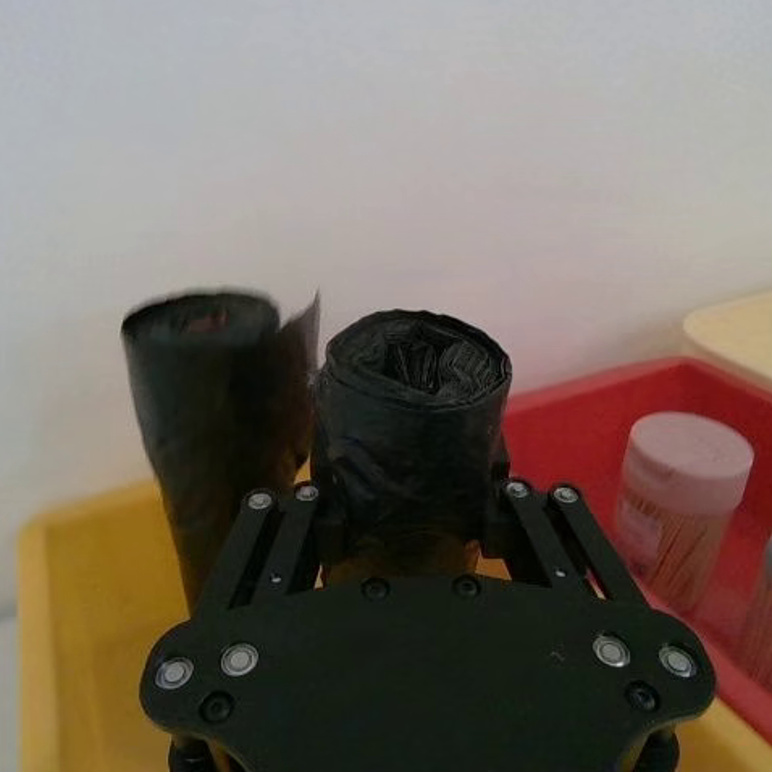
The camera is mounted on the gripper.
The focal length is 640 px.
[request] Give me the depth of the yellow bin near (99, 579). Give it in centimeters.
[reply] approx. 29.5 centimeters
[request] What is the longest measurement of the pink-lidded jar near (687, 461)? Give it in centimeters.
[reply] approx. 8.2 centimeters
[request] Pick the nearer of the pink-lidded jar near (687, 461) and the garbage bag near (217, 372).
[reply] the garbage bag
